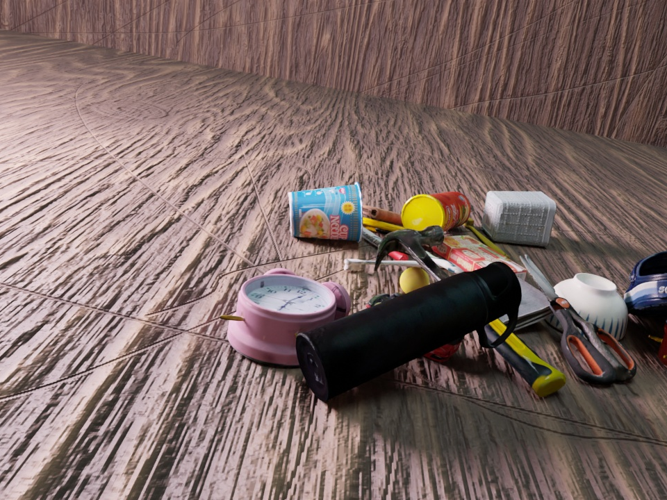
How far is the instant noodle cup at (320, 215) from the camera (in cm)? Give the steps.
Edges: (289, 212), (362, 212)
True size across the view ≈ 11.5 cm
Size in the image = 362 - 289 = 73 px
Focal length ≈ 640 px
Distance from the camera = focal length · true size / size in the image = 640 · 11.5 / 73 = 100.8 cm
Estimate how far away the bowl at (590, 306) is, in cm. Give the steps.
Edges: (554, 285), (625, 330)
True size across the view ≈ 11.8 cm
Size in the image = √((625 - 554)² + (330 - 285)²) = 84 px
Distance from the camera = focal length · true size / size in the image = 640 · 11.8 / 84 = 89.9 cm
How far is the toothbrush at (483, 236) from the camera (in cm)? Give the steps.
Edges: (468, 217), (509, 258)
True size across the view ≈ 10.6 cm
Size in the image = √((509 - 468)² + (258 - 217)²) = 58 px
Distance from the camera = focal length · true size / size in the image = 640 · 10.6 / 58 = 117.0 cm
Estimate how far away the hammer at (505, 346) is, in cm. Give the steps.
Edges: (400, 228), (541, 397)
True size across the view ≈ 27.2 cm
Size in the image = √((541 - 400)² + (397 - 228)²) = 220 px
Distance from the camera = focal length · true size / size in the image = 640 · 27.2 / 220 = 79.1 cm
